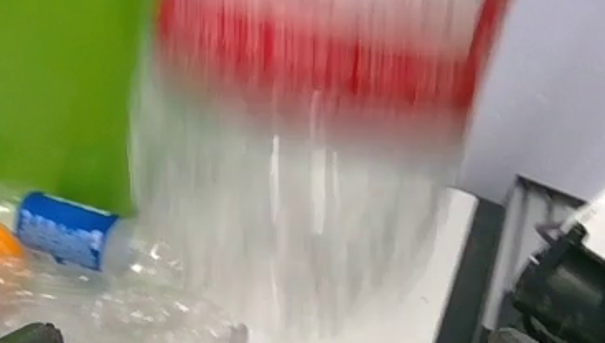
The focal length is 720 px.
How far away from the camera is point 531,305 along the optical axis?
48.8 centimetres

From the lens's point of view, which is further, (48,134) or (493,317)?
(493,317)

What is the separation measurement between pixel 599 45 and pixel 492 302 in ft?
0.958

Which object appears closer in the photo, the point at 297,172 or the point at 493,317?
the point at 297,172

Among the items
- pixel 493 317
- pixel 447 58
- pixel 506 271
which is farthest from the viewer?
pixel 506 271

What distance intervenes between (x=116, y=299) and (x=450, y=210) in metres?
0.400

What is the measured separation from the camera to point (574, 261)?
0.475m

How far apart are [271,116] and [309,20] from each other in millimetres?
40

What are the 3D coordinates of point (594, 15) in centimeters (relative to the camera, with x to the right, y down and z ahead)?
(29.1, -15.3, 73.5)

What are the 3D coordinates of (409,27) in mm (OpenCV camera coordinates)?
(36, -48, 248)

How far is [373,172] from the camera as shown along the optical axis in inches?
11.08

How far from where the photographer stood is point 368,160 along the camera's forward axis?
0.278 m

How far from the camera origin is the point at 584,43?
2.459 feet

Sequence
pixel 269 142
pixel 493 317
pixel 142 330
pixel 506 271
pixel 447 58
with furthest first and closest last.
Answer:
pixel 506 271, pixel 493 317, pixel 142 330, pixel 269 142, pixel 447 58

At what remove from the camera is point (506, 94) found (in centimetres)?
80.0

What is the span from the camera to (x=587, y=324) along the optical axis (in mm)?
466

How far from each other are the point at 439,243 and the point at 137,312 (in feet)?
1.102

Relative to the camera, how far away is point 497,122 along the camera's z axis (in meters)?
0.819

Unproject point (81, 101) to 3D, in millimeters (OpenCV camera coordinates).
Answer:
(-164, -51, 538)

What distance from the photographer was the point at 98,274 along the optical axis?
513mm

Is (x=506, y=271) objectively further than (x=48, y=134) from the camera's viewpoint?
Yes

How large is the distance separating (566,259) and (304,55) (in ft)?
0.986

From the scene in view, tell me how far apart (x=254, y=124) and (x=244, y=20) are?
40 millimetres
